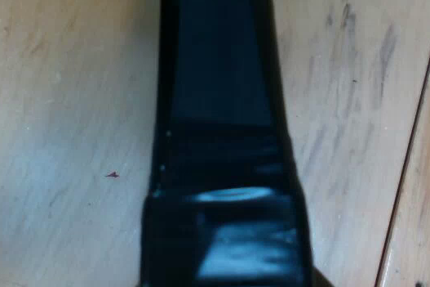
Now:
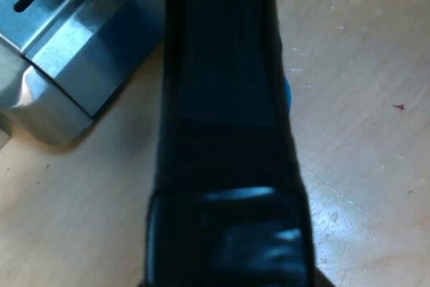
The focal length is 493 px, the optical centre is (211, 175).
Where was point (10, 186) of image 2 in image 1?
out of view
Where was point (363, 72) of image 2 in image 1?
[61, 150]
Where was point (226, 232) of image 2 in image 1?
moved
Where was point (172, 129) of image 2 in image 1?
moved
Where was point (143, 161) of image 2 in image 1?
out of view
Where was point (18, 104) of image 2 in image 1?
out of view
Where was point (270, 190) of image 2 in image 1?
moved
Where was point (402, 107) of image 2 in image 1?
[115, 175]
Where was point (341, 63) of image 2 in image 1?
[33, 149]
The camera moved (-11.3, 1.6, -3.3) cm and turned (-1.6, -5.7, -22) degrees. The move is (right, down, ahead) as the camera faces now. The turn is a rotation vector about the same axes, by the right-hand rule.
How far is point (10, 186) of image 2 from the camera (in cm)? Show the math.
Same point in image 1: out of view, so can't triangulate
Depth ≈ 24.7 cm
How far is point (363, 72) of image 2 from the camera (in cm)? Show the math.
Same point in image 1: (61, 150)
Lens distortion: small
Corrected for the turn = (61, 150) rotated by (1.6, 5.7, 22) degrees = (134, 93)
Parallax in x = 134 − 363 = -229 px
Pixels from centre = 134 − 211 = -77 px
Depth = (focal length × move right − pixels from centre × move ahead) ÷ parallax = (493 × (-11.3) − (-77) × (-3.3)) ÷ (-229) = (-5570.9 − 254.1) ÷ (-229) = -5825 ÷ (-229) = 25.4 cm
